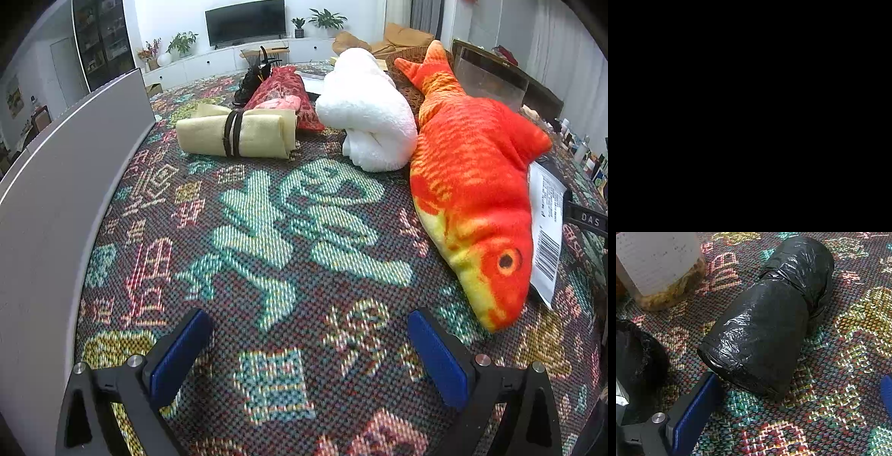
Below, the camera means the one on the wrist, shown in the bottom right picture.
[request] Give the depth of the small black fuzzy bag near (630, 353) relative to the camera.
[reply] 10.8 centimeters.
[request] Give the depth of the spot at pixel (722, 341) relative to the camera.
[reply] 9.2 centimeters.
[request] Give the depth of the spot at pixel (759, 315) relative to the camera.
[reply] 9.6 centimeters.
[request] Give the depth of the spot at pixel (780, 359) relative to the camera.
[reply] 9.4 centimeters.
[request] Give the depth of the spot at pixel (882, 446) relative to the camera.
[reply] 8.5 centimeters.
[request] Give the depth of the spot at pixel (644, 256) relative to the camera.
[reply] 12.6 centimeters.
